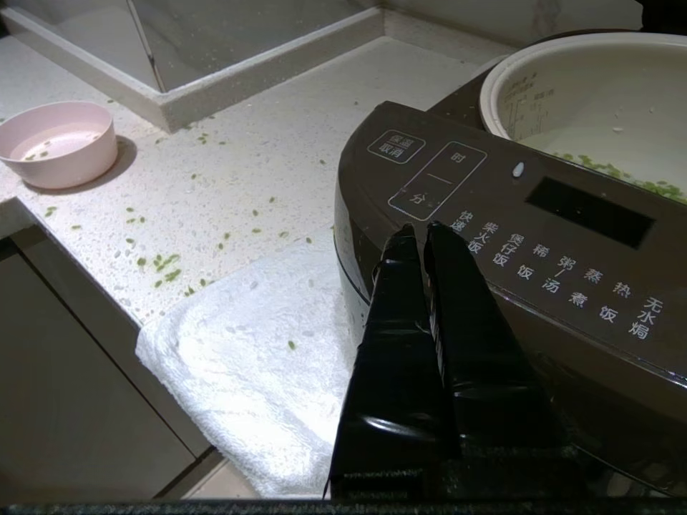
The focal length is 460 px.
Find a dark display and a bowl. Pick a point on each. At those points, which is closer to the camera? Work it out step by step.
Dark display: at (556, 197), depth ≈ 17.4 cm
Bowl: at (54, 144), depth ≈ 53.3 cm
Comparison: 17.4 < 53.3
Closer: dark display
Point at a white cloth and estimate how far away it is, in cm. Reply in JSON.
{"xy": [257, 388], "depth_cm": 33.3}
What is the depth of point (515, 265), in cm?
15.7
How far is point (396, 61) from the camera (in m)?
0.72
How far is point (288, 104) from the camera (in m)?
0.63
